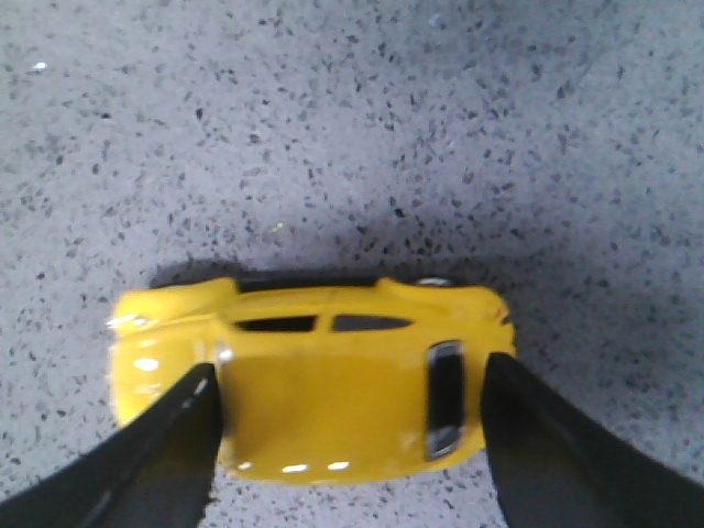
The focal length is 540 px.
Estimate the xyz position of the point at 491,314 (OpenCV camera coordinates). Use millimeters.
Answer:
(33, 14, 125)

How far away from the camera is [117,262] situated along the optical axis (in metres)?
0.16

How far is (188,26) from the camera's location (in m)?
0.15

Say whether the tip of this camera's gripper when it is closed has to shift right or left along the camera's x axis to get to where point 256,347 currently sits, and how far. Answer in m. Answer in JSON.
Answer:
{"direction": "left", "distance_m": 0.022}

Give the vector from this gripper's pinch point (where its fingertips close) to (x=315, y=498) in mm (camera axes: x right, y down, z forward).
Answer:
(-13, 40, 43)

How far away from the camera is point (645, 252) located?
0.480ft

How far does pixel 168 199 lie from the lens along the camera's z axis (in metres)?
0.15

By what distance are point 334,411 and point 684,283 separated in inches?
4.02

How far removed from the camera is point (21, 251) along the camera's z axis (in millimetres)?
157

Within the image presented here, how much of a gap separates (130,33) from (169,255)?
0.201ft

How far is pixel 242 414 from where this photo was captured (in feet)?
0.36

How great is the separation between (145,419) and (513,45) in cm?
12.4

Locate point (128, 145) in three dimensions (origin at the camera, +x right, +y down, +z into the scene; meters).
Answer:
(-0.061, -0.029, 0.152)

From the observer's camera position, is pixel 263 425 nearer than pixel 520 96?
Yes

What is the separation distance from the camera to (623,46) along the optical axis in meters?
0.14

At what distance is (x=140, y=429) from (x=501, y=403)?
6.4 cm

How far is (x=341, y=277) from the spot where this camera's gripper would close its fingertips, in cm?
4.3

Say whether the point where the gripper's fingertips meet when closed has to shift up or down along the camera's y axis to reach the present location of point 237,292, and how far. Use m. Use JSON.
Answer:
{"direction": "up", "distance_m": 0.022}

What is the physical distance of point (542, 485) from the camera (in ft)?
0.28

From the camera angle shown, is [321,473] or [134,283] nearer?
[321,473]

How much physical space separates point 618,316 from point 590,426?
75mm

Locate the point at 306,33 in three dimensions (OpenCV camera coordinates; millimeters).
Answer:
(-11, -58, 146)

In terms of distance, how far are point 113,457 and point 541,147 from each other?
122mm

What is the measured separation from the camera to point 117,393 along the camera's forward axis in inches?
4.93
